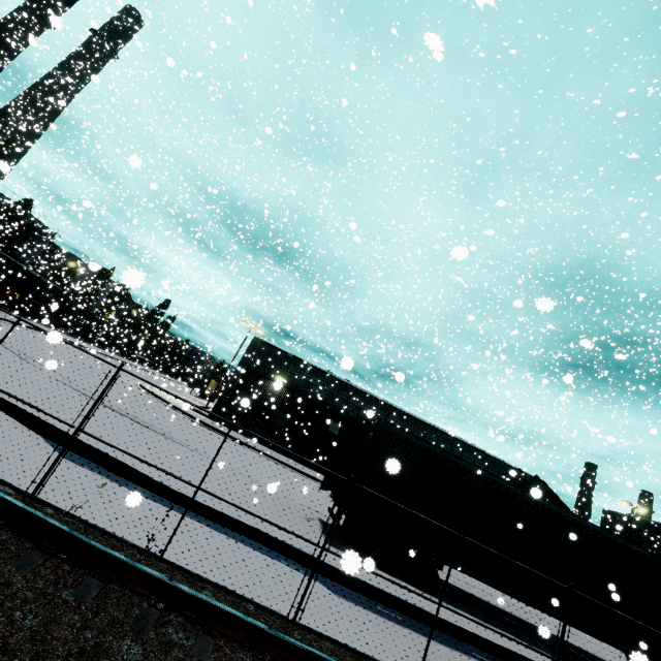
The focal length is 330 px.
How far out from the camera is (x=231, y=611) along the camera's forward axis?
3773mm

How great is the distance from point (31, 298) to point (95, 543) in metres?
47.7

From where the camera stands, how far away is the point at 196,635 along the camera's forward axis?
3498 millimetres

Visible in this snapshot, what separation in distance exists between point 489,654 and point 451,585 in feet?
10.3

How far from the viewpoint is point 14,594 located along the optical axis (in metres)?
2.96

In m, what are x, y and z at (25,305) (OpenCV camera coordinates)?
(-34.95, -2.90, 37.84)

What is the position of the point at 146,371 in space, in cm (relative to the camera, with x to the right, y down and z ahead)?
(-3326, 736, 5962)

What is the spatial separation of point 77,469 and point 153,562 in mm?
3164

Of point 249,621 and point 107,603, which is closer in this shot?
point 107,603

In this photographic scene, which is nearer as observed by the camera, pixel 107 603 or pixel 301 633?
pixel 107 603

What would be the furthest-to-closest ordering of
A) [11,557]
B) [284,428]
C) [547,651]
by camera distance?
1. [284,428]
2. [547,651]
3. [11,557]

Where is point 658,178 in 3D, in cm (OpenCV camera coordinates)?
(584, -271, 589)

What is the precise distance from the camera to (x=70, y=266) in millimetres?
59312

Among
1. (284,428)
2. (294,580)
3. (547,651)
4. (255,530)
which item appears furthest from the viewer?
(284,428)

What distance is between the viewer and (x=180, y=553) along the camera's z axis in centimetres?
525

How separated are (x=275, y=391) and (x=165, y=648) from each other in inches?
1029

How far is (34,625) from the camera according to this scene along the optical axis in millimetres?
2760

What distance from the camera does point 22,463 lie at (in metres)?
5.64

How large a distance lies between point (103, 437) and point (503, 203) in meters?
10.6

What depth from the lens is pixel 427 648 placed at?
16.3ft

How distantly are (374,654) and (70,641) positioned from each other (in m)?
4.39

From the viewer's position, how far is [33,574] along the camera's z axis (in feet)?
10.7

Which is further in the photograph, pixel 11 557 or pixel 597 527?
pixel 597 527
